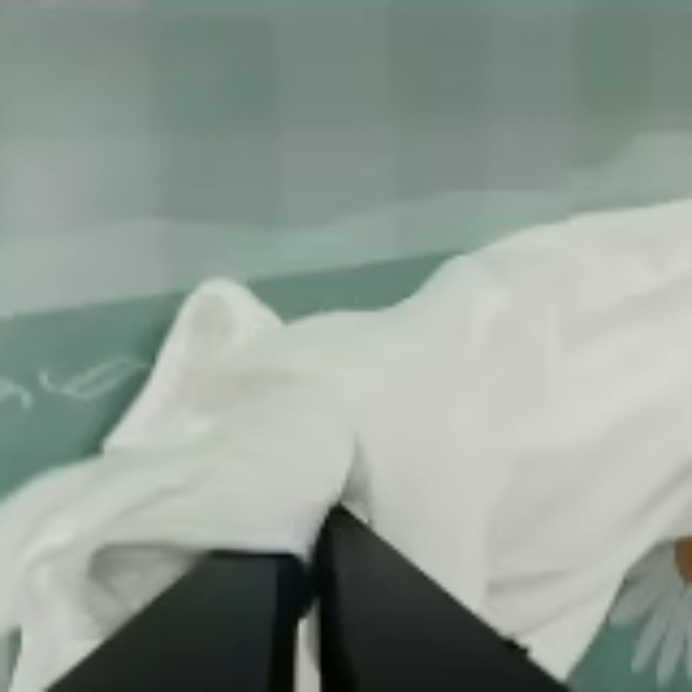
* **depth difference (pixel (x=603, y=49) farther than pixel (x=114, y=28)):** 9.8 cm.
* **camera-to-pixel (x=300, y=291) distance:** 30.0 cm.
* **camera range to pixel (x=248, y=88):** 28.3 cm.
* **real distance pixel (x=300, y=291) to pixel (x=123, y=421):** 6.5 cm.
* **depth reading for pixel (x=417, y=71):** 31.4 cm.
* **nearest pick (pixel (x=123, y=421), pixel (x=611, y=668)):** Pixel (x=123, y=421).
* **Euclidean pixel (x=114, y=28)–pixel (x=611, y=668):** 29.9 cm.
